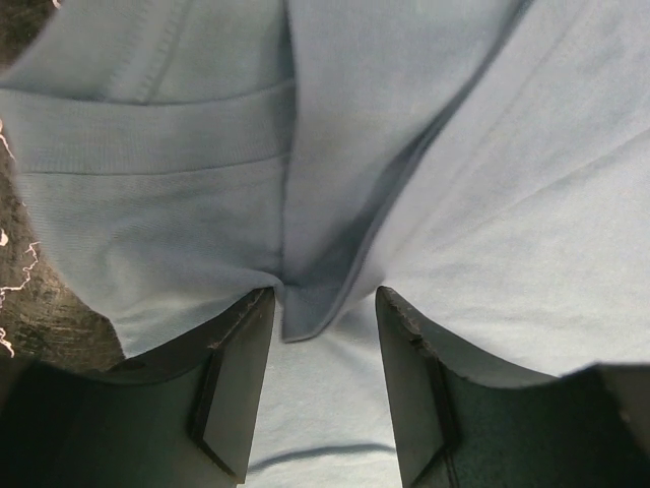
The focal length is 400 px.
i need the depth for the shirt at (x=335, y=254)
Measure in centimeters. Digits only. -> 16.0
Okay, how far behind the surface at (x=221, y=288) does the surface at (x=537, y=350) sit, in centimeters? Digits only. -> 5.9
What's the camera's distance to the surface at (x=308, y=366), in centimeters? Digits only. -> 18.0
